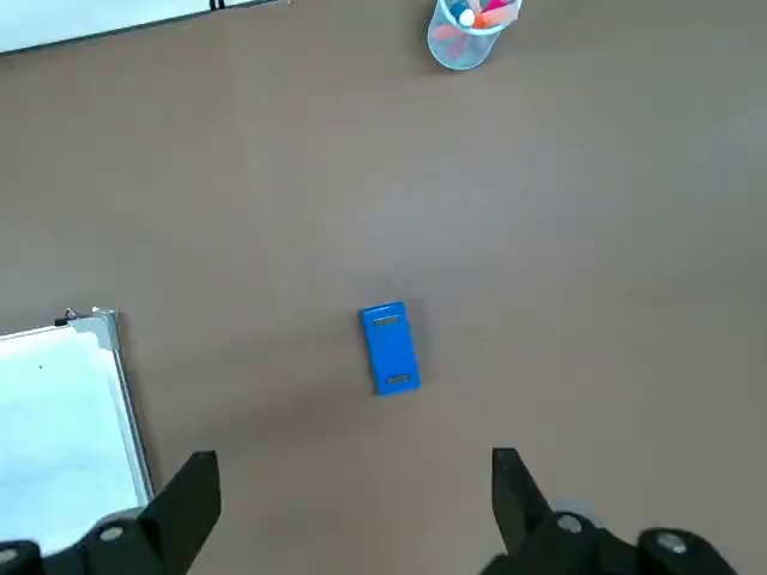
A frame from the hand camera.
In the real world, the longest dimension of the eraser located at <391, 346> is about 11.0 centimetres.
